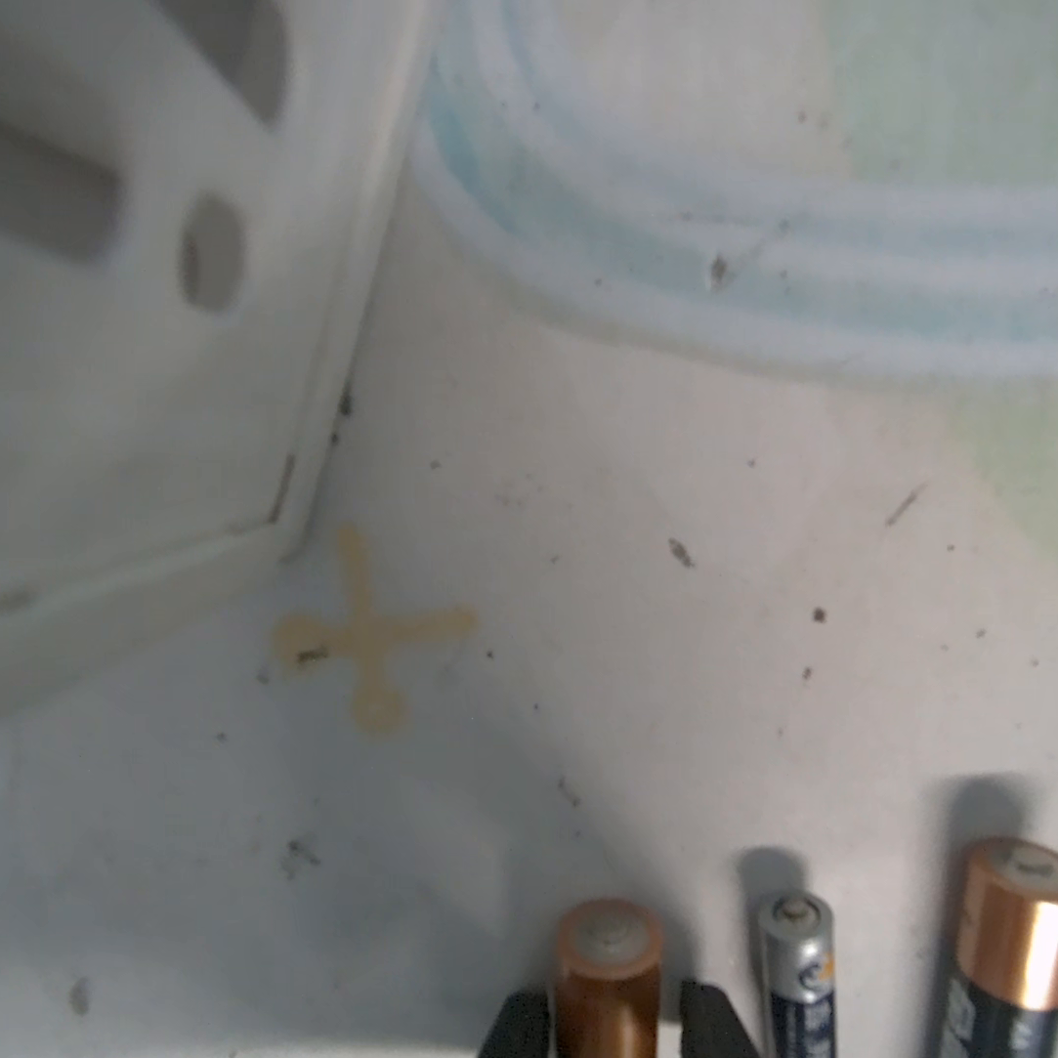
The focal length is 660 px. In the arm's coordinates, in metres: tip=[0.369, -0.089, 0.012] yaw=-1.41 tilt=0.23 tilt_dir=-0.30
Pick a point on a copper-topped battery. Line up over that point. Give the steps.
Copper-topped battery: pixel (606, 974)
Spot straight below the gripper: (619, 983)
Error right in the image ≈ -0.003 m
Error up in the image ≈ 0.012 m
Image right, in the arm's axes = (cos(yaw), sin(yaw)) = (cos(-1.41), sin(-1.41)) = (0.160, -0.987)
Image up, in the arm's axes = (-sin(yaw), cos(yaw)) = (0.987, 0.160)
Move = error right × image right + error up × image up = -0.003 × (0.160, -0.987) + 0.012 × (0.987, 0.160) = (0.011, 0.005) m
Target = tip + move = (0.369, -0.089) + (0.011, 0.005) = (0.380, -0.084) m
Length of the move = √(0.011² + 0.005²) = 0.012 m
Lined up already (within 0.02 m)? 0.012 < 0.02, so yes
